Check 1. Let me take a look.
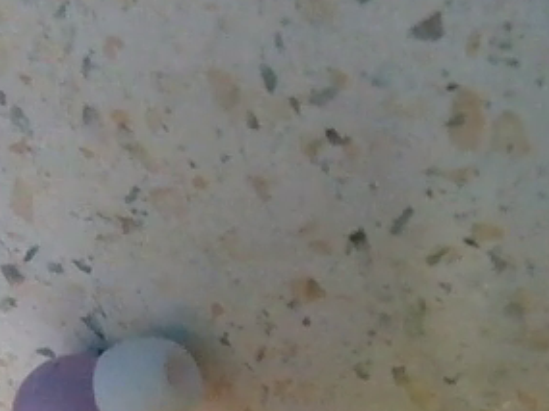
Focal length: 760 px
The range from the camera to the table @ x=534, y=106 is 65 mm.
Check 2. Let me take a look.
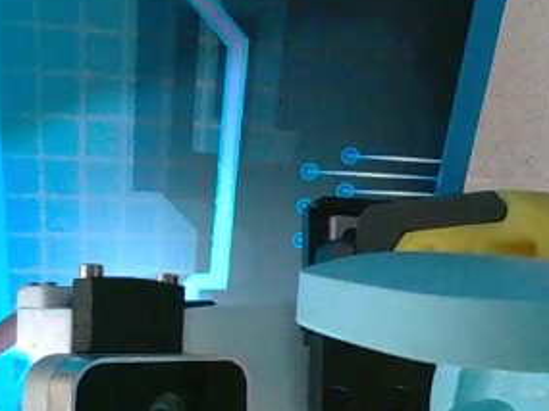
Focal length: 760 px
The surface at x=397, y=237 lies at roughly 150 mm from the camera.
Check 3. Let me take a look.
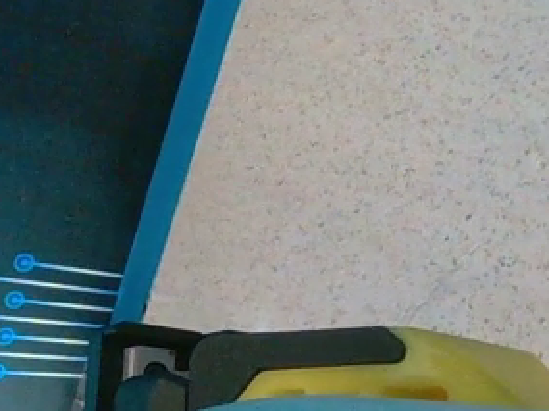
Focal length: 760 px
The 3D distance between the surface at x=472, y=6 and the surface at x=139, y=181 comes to 391 mm.
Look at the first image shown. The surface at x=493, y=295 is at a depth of 73 mm.
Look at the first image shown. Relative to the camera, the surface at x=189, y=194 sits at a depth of 83 mm.
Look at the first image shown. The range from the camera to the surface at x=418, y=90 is 69 mm.
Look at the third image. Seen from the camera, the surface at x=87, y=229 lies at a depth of 729 mm.
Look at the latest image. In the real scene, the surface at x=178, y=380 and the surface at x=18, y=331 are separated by 634 mm, point to point.
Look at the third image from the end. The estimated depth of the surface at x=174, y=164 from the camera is 83 mm.
